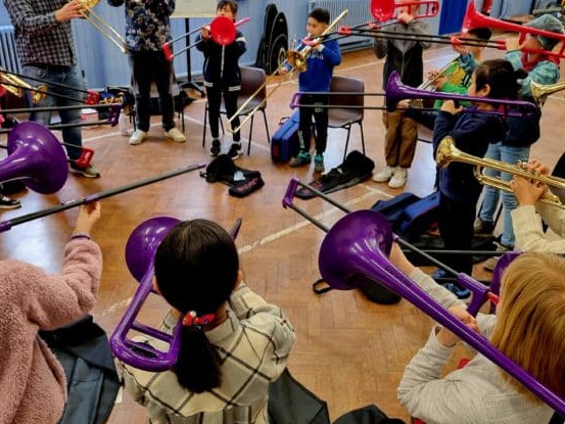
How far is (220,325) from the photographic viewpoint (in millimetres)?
1340

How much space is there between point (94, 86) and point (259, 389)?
6.25m

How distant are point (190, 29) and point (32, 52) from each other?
11.6 feet

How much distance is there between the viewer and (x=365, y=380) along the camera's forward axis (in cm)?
273

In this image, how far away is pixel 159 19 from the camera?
16.6ft

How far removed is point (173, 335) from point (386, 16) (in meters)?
3.92

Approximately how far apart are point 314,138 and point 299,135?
0.36 meters

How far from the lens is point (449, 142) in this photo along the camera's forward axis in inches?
103

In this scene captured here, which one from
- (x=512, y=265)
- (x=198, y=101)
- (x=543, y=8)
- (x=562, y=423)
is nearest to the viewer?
(x=512, y=265)

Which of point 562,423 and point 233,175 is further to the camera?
point 233,175

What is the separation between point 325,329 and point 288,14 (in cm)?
681

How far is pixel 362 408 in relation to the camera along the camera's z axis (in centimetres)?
250

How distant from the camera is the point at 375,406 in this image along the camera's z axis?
8.25ft

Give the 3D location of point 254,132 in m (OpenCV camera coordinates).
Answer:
(-0.30, -0.88, 5.89)

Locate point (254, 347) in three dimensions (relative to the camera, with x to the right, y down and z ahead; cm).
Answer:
(-7, 35, 139)

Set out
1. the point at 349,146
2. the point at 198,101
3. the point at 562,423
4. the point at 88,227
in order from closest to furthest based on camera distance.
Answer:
the point at 88,227, the point at 562,423, the point at 349,146, the point at 198,101

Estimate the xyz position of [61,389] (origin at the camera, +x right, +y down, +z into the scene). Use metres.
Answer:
(-0.65, 0.53, 1.63)

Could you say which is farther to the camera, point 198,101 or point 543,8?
point 543,8

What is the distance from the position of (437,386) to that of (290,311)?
74.5 inches

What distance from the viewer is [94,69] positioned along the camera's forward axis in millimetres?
6762

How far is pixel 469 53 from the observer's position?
12.3ft

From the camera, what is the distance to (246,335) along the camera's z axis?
4.55ft

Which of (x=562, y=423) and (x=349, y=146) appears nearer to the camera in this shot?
(x=562, y=423)
